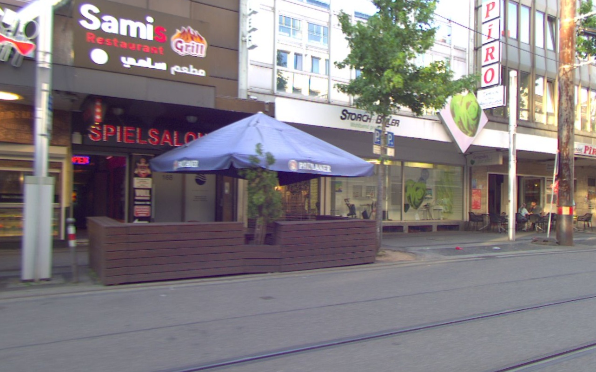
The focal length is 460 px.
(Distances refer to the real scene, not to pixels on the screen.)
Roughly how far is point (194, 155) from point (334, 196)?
780 cm

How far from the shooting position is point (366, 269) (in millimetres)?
9365

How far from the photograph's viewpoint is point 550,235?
17.5 metres

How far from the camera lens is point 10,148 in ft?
36.5

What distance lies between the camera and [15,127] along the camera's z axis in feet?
36.2

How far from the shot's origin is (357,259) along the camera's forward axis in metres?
10.3

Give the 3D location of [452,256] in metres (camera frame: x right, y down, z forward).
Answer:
(3.91, 1.72, 11.45)

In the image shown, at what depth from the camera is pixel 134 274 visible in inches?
309

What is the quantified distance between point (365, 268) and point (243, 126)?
3.93 metres

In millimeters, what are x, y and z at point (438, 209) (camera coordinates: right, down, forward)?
(6287, 1018, 20307)

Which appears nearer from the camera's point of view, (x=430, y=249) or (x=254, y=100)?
(x=430, y=249)

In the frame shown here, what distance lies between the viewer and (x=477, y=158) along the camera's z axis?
18.6 m

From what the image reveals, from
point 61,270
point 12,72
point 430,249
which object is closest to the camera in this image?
point 61,270

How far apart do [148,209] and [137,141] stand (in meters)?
1.87

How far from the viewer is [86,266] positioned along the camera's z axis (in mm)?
8828

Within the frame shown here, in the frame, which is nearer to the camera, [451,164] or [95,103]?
[95,103]

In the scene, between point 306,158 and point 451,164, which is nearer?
point 306,158

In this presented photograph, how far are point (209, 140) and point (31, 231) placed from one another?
4034mm

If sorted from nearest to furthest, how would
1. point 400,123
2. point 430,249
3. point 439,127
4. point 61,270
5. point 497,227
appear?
point 61,270
point 430,249
point 400,123
point 439,127
point 497,227

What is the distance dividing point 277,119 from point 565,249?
9216 mm

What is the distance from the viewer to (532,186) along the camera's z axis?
23.7 metres

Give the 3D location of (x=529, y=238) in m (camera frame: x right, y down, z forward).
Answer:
(7.98, 1.73, 15.56)

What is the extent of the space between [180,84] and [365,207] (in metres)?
9.21
